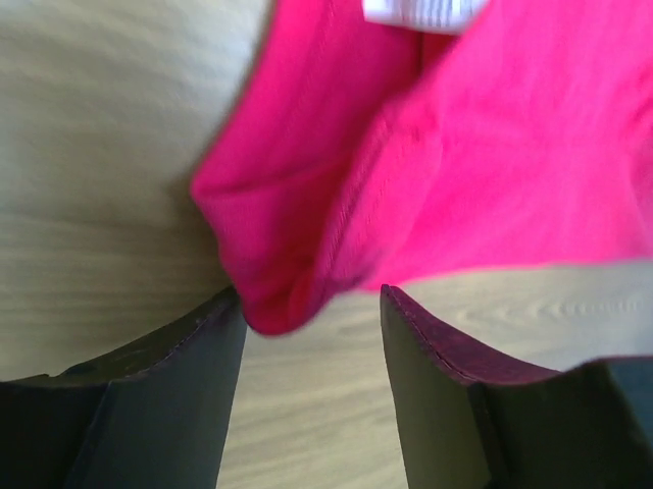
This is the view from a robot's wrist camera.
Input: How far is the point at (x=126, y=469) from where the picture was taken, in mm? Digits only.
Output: 67
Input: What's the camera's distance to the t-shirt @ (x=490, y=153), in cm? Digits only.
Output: 18.6
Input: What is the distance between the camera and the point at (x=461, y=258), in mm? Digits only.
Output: 208
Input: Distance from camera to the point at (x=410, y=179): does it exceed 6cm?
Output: yes
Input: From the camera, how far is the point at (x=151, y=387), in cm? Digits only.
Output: 7.1
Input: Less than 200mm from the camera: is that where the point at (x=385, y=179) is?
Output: yes
